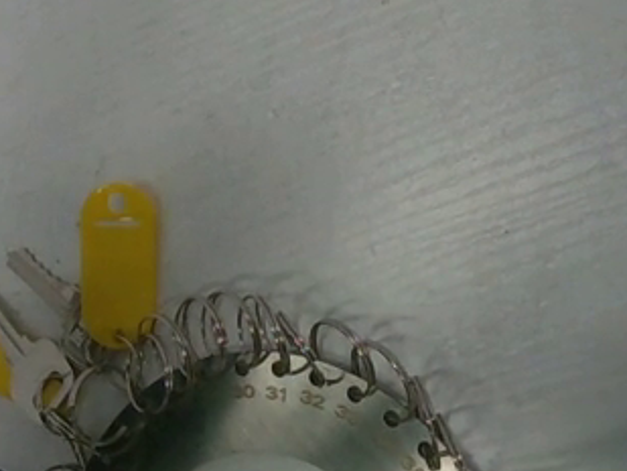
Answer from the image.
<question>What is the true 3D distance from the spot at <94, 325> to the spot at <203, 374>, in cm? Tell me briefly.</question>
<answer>approx 3.8cm</answer>
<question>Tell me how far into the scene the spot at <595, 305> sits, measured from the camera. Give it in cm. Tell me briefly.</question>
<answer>17.5cm or so.</answer>
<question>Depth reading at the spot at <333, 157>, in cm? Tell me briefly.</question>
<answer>I'd estimate 20.1cm.</answer>
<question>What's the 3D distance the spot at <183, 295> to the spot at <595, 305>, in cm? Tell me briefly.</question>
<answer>roughly 11.1cm</answer>
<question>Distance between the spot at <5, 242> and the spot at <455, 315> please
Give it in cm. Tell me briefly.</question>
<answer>Somewhere around 14.7cm.</answer>
